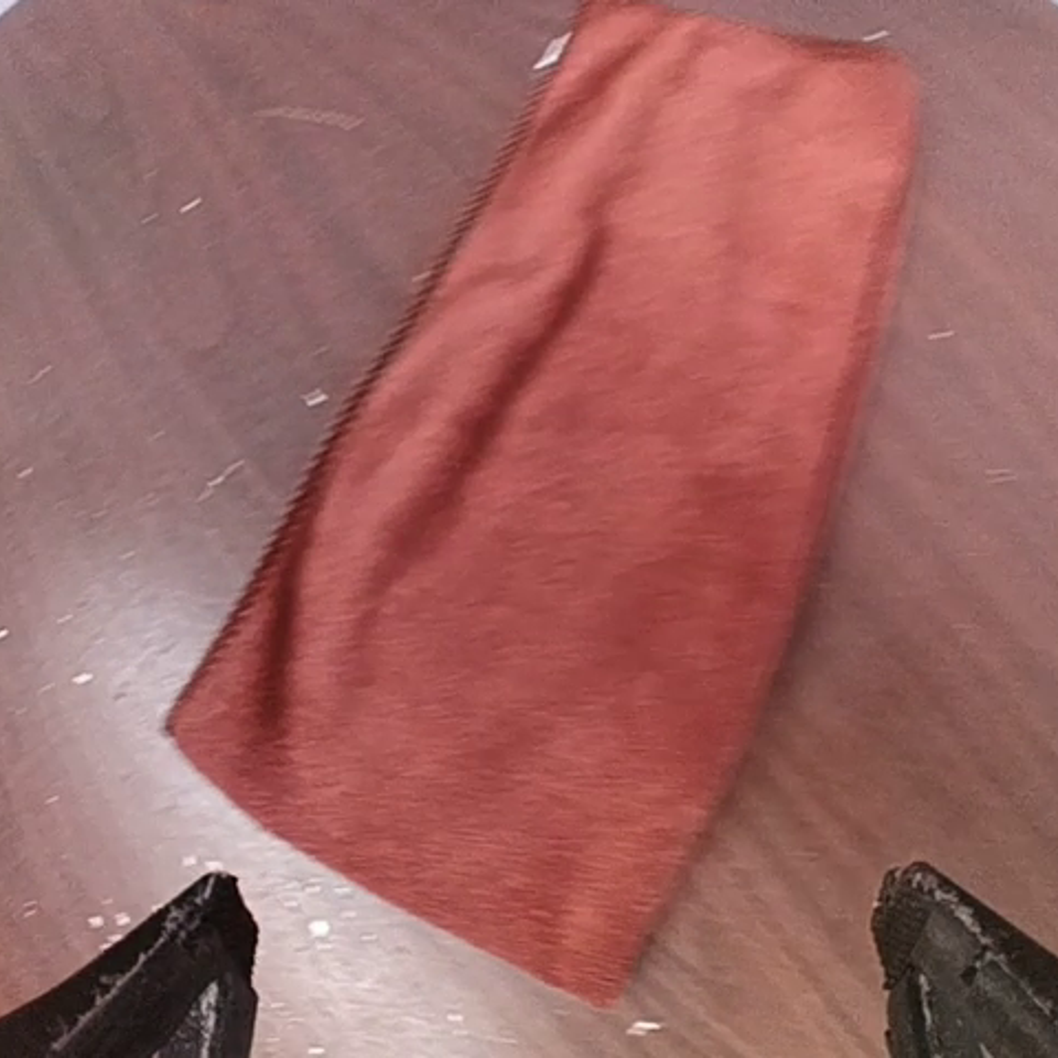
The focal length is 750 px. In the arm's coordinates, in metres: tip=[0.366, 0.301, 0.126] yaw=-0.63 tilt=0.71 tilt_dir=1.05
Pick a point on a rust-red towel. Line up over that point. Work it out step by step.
Rust-red towel: pixel (483, 682)
Where the gripper would land: (601, 835)
Gap right in the image ≈ -0.031 m
Gap up in the image ≈ 0.042 m
Image right, in the arm's axes = (cos(yaw), sin(yaw)) = (cos(-0.63), sin(-0.63)) = (0.808, -0.589)
Image up, in the arm's axes = (-sin(yaw), cos(yaw)) = (0.589, 0.808)
Move = gap right × image right + gap up × image up = -0.031 × (0.808, -0.589) + 0.042 × (0.589, 0.808) = (0.000, 0.052) m
Target = tip + move = (0.366, 0.301) + (0.000, 0.052) = (0.366, 0.353) m
Length of the move = √(0.000² + 0.052²) = 0.052 m
Lined up before moving (within 0.02 m)? 0.052 ≥ 0.02, so no
